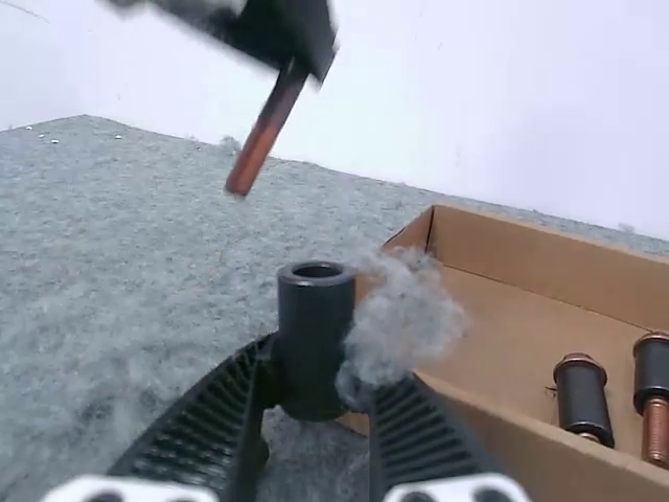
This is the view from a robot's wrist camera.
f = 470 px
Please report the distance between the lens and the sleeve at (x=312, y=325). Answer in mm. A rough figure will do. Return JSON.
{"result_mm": 103}
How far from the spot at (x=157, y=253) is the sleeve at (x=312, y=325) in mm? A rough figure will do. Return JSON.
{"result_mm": 238}
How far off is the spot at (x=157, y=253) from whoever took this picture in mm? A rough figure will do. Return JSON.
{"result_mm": 310}
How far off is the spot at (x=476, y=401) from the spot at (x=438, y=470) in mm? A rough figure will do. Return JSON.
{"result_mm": 74}
